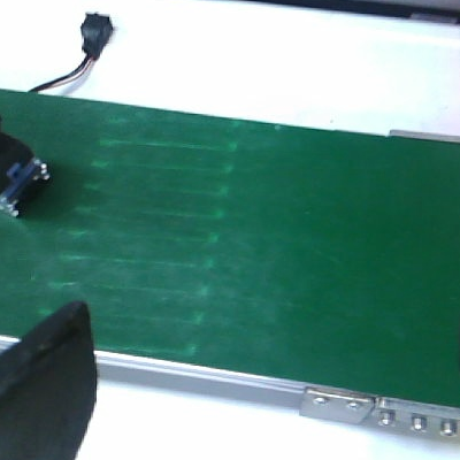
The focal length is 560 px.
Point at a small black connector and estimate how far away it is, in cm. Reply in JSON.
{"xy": [97, 29], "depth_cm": 45.8}
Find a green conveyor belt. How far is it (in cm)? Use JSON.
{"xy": [314, 257], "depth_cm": 29.9}
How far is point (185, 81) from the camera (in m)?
0.449
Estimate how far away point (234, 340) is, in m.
0.277
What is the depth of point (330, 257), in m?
0.299
